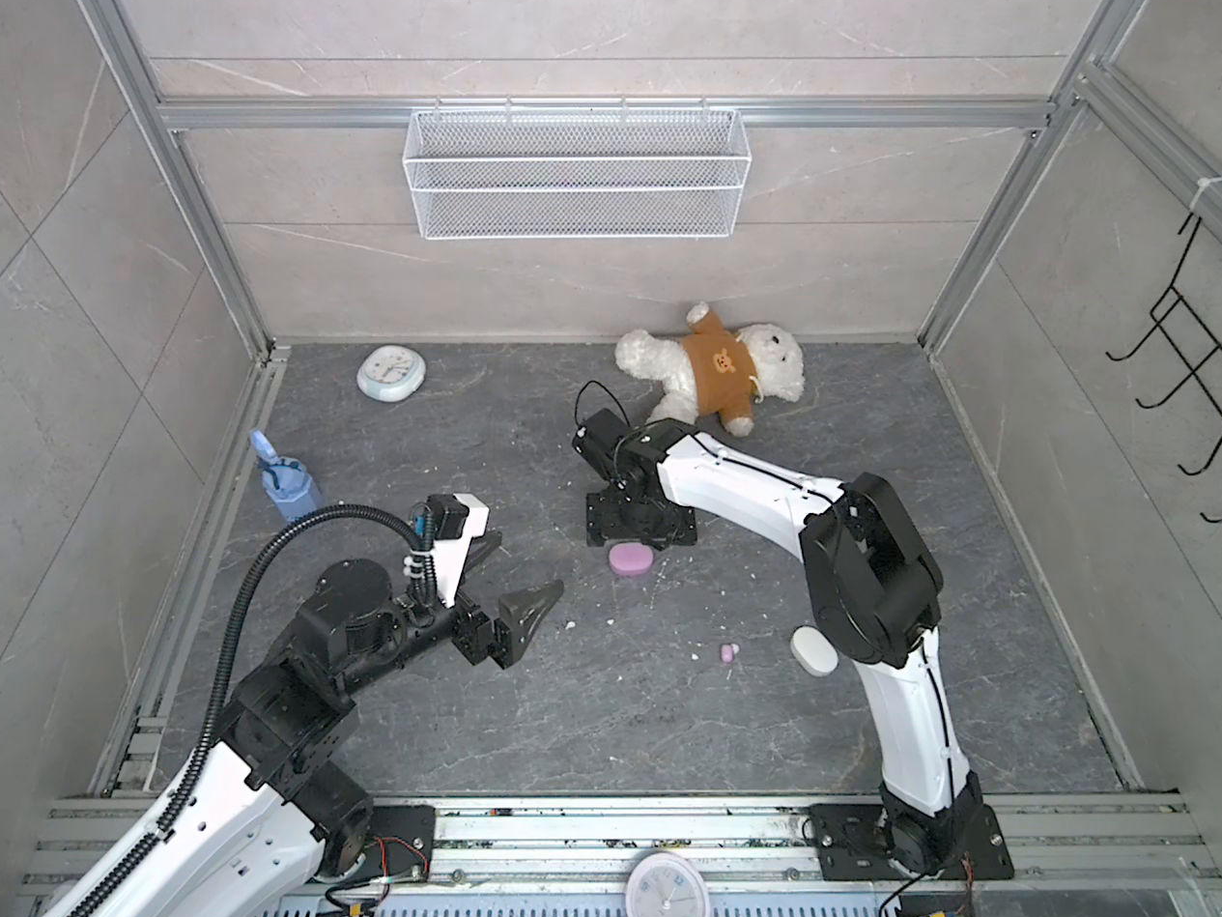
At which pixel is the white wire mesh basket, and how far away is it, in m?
(462, 156), 0.939 m
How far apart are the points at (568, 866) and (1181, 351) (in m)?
0.866
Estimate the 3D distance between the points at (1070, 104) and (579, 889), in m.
1.119
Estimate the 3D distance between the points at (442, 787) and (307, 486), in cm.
43.2
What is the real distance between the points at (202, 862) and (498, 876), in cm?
37.3
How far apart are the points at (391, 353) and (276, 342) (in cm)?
25.1
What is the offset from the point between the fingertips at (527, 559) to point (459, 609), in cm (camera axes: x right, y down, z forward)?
-5.4, 2.1, -9.2
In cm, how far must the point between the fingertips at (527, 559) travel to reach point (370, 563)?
18.5
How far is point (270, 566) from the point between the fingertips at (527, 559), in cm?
26.5
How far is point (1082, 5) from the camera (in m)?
0.855
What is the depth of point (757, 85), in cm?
92.6
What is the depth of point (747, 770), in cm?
80.0
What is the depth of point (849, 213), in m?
1.080
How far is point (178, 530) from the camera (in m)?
1.041
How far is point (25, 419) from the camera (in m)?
0.733
